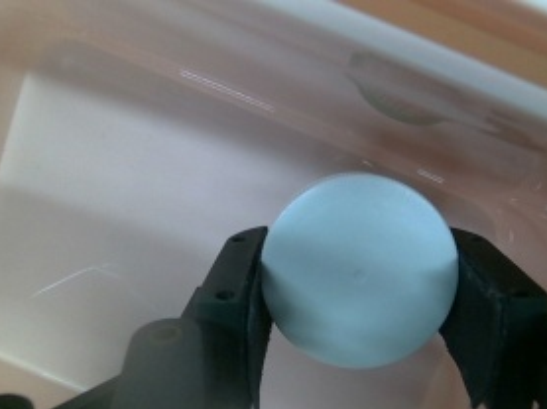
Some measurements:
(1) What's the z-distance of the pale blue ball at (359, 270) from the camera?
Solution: 9 centimeters
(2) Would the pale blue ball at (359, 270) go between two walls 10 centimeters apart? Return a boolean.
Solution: true
